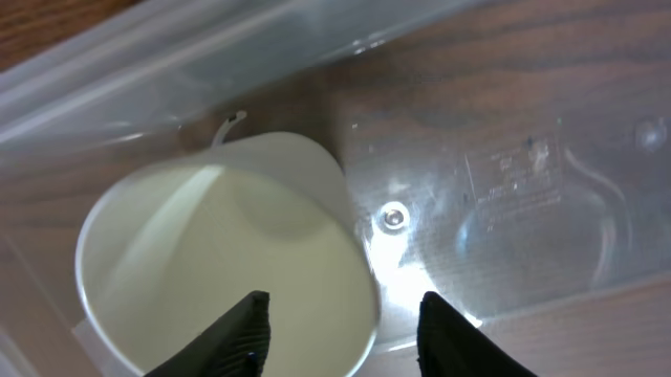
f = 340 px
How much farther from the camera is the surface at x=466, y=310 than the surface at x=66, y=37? About 3.8 centimetres
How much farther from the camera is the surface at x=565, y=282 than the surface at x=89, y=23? About 3.2 centimetres
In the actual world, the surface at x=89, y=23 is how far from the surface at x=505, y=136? About 19.2 centimetres
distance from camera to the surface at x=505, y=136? About 15.5 centimetres
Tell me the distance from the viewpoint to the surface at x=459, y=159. About 15.9 centimetres
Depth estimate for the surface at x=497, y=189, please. About 16.3 centimetres
